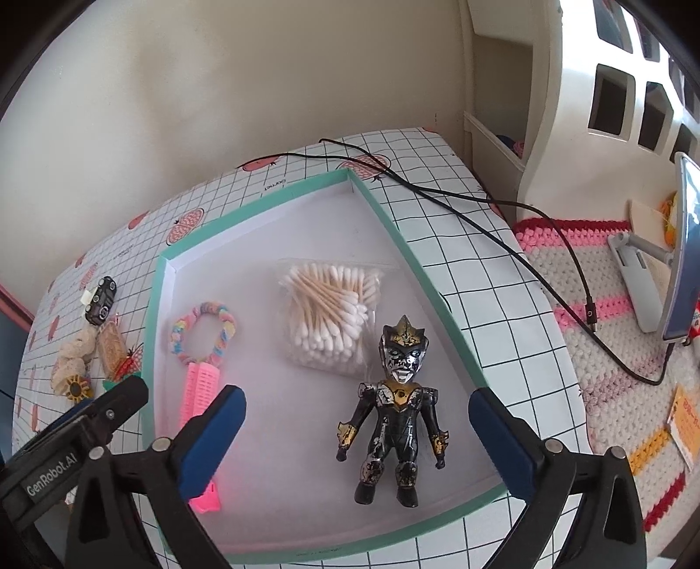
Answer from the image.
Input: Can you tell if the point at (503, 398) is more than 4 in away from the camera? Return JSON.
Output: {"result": true}
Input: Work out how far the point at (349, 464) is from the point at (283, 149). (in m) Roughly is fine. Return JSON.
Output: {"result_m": 0.47}
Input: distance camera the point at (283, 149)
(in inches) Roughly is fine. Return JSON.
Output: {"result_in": 16}
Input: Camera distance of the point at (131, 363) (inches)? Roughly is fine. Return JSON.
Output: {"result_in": 8}
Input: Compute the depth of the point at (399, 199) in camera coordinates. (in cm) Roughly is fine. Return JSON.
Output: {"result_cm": 25}
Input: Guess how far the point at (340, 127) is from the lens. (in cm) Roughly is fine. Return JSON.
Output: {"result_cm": 39}
